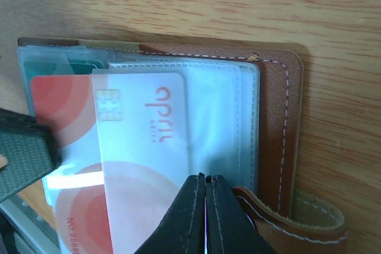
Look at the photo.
Q: Would you need to slide right to line up with the pinkish card seen at [143, 136]?
A: nope
Q: Would you need to slide right to line up with the card holder seen at [273, 114]?
A: yep
Q: How far to go forward till I'm level with the pinkish card seen at [143, 136]? [mm] Answer in a sentence.
A: The fingertips would draw even with the pinkish card seen at [143, 136] after a forward move of 7 mm.
